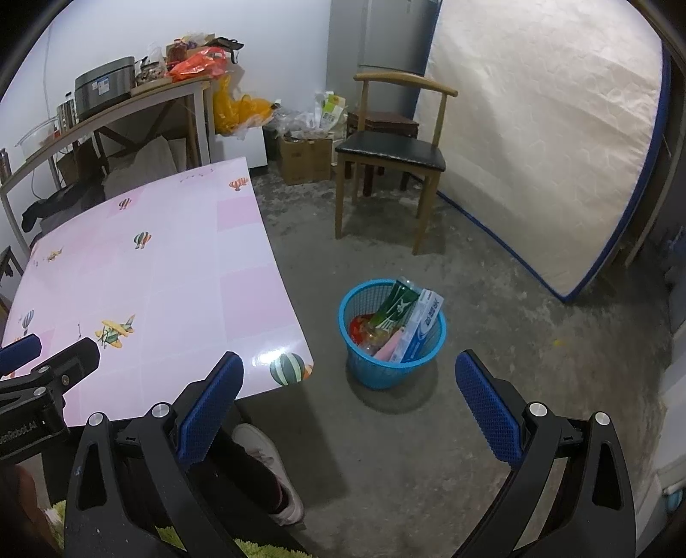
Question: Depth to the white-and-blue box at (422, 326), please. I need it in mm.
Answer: 574 mm

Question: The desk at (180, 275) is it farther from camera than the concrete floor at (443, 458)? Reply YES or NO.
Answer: NO

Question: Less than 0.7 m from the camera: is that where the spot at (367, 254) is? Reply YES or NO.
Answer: NO

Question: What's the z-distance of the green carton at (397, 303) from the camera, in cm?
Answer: 60.2 cm

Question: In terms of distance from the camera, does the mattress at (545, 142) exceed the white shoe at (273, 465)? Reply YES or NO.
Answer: YES

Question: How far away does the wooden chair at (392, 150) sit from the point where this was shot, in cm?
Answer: 85.7 cm

